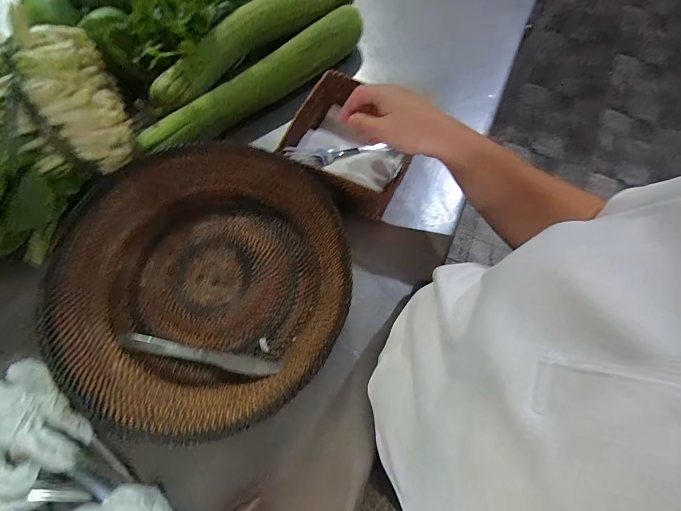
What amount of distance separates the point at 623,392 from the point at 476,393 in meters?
0.068

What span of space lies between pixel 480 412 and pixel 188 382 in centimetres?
30.6

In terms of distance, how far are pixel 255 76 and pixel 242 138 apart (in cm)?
8.7

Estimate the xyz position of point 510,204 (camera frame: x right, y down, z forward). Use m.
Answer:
(0.184, -0.055, 0.363)

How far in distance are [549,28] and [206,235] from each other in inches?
88.93

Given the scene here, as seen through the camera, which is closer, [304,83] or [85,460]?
[85,460]

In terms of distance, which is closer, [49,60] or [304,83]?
[49,60]

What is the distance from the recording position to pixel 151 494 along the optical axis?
1.018 feet

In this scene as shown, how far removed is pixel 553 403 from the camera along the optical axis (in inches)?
5.93

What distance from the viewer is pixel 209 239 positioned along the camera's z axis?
1.340ft

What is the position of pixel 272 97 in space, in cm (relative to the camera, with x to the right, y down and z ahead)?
(-10.5, -23.8, 50.2)

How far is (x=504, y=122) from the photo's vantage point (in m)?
1.654

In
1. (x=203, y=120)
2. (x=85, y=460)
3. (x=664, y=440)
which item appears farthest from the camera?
(x=203, y=120)

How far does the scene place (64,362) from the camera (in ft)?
1.041

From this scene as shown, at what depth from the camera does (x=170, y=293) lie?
0.382m

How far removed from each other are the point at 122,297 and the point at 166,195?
0.140m

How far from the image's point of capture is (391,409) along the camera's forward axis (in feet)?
0.836

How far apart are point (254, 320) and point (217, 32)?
1.357 ft

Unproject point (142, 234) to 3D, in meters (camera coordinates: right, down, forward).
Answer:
(-0.255, -0.026, 0.419)

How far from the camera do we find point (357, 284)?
0.411 metres

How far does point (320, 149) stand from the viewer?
43.9cm

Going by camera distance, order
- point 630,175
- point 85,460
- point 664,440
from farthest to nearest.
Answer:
point 630,175 > point 85,460 > point 664,440

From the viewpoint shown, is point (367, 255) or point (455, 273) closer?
point (455, 273)
